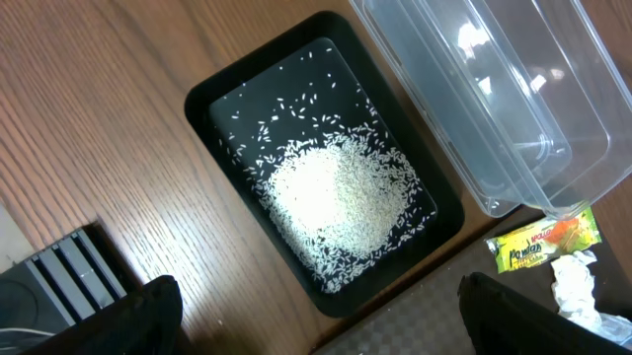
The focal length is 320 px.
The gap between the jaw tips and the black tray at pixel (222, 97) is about 28.8 cm.
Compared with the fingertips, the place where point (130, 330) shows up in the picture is lower.
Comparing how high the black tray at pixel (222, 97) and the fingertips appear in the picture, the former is higher.
